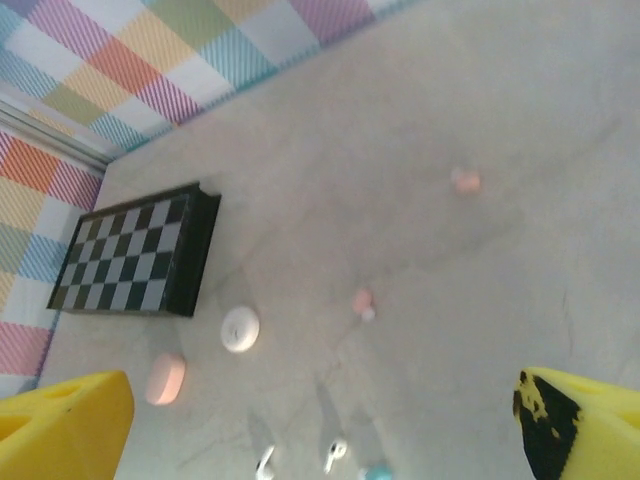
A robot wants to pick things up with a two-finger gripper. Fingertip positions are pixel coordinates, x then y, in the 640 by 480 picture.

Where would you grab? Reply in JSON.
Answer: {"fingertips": [[437, 200], [500, 164]]}

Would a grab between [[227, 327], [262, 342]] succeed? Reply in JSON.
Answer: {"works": true}

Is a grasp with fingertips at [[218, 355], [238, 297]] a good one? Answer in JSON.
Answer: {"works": false, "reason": "slips"}

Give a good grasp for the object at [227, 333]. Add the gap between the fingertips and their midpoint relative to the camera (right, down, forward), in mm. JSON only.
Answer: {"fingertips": [[236, 361], [254, 300]], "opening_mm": 68, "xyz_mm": [-77, 99, 436]}

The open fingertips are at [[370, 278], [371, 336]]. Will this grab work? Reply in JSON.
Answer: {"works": true}

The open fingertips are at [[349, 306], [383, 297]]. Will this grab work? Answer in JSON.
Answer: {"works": true}

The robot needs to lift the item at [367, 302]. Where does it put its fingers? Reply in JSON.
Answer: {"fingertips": [[349, 313], [384, 301]]}

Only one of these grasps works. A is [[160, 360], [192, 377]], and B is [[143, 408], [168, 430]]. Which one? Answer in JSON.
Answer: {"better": "A", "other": "misses"}

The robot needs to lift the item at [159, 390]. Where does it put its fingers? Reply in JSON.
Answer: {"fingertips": [[157, 411], [186, 348]]}

